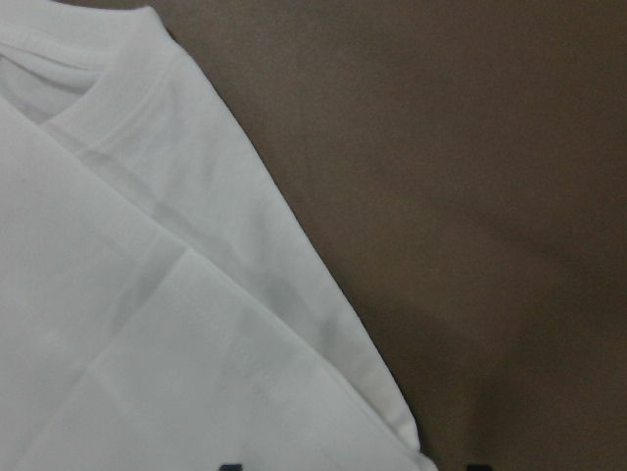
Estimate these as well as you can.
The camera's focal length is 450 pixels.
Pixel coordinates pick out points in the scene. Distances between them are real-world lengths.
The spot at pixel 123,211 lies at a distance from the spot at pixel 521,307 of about 15.7 cm.
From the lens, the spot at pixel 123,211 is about 18.7 cm away.
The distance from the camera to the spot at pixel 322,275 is 16.7 cm.
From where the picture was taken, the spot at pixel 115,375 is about 18.0 cm away.
